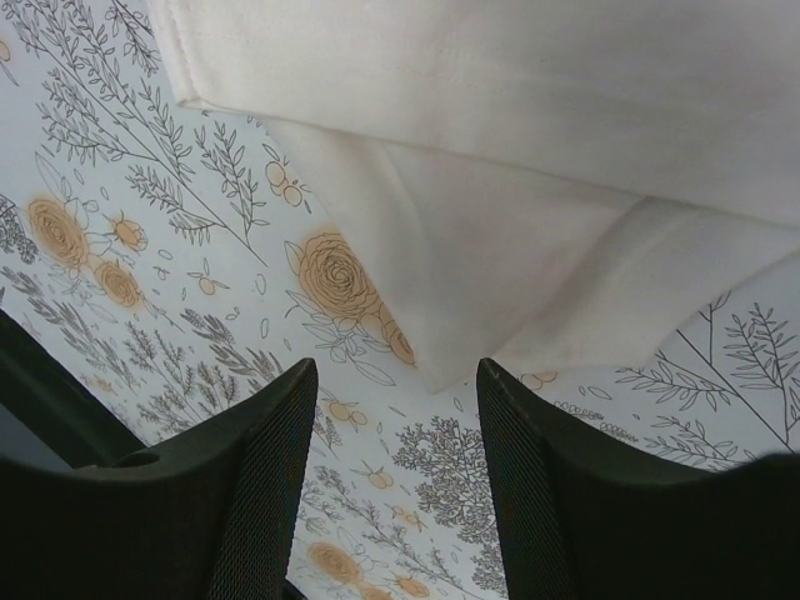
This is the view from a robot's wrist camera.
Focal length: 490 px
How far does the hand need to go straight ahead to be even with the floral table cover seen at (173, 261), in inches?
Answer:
3.5
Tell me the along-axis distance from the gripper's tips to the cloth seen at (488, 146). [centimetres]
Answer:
4.3
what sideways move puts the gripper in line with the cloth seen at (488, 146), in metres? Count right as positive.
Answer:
0.026
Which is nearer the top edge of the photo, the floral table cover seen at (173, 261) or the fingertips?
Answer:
the floral table cover seen at (173, 261)
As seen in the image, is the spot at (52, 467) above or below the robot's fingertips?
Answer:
below
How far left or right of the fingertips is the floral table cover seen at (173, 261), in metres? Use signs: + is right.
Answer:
-0.110
